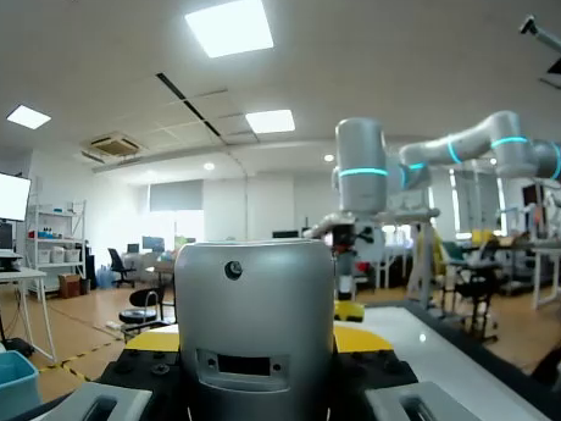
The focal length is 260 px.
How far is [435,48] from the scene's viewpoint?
1749 millimetres

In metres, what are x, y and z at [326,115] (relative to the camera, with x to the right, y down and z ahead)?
(0.635, -1.296, 3.330)

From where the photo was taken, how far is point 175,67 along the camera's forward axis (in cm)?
209.7

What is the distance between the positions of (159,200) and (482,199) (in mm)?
6710

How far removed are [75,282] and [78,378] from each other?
9.695ft

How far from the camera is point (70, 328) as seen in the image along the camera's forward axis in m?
1.868

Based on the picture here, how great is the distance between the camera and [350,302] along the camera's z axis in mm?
482

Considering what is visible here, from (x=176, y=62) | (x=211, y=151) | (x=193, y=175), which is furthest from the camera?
(x=193, y=175)

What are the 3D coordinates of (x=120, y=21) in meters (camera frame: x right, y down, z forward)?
(-1.209, -1.498, 1.311)

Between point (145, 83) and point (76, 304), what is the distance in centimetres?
320.9

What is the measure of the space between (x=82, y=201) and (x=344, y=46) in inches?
202.77

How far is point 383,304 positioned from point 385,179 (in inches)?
19.68

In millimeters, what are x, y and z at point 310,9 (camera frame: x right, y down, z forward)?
(256, -1532, 1521)

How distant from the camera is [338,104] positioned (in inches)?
119.51

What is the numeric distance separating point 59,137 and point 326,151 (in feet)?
14.992

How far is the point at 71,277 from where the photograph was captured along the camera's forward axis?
313.4 cm

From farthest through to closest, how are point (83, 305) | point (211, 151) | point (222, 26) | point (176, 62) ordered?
point (211, 151)
point (83, 305)
point (176, 62)
point (222, 26)

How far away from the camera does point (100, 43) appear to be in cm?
146.6

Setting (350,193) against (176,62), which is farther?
(176,62)

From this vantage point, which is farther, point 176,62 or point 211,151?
point 211,151

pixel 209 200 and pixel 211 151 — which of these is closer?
pixel 211 151

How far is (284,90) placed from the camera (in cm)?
273.7

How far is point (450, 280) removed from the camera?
8.561ft
